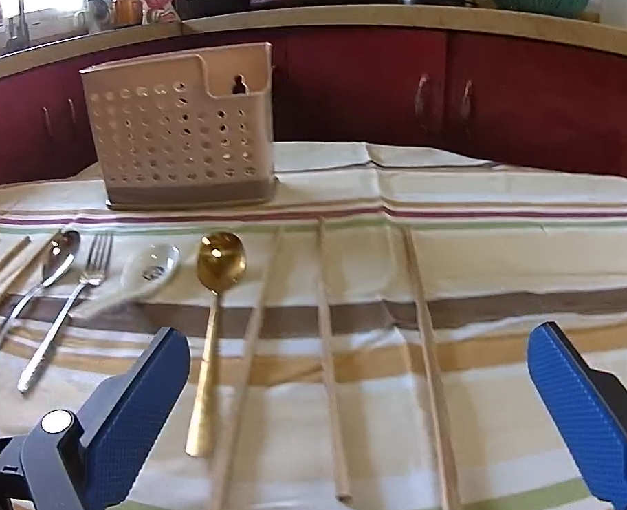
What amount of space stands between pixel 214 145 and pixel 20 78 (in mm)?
649

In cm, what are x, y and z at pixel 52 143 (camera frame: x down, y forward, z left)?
(-22.5, 77.2, 57.9)

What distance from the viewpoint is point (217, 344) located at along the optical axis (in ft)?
0.787

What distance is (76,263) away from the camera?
1.038 ft

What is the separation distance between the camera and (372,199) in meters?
0.381

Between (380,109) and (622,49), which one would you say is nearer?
(622,49)

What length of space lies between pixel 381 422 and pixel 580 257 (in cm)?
21.7

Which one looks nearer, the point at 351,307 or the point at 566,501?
the point at 566,501

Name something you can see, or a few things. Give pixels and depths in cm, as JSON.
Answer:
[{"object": "pink perforated utensil holder", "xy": [180, 133], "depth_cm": 35.7}, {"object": "steel spoon", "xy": [25, 302], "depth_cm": 27.0}, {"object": "striped tablecloth", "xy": [507, 265], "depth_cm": 28.5}, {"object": "white ceramic soup spoon", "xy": [143, 272], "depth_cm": 30.0}, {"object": "fork", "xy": [69, 309], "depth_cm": 26.6}, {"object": "gold spoon", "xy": [214, 329], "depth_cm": 25.0}]

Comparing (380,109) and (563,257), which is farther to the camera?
(380,109)

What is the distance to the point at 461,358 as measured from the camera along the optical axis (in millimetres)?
216

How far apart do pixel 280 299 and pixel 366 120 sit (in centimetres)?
58.1

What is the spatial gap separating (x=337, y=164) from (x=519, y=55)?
0.353 metres

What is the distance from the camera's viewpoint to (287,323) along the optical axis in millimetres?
252

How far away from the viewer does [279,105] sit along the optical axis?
2.885ft

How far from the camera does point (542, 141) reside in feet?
1.969

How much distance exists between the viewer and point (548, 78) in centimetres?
54.1

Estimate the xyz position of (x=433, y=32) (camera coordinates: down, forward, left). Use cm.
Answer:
(-36.5, 60.5, -19.3)
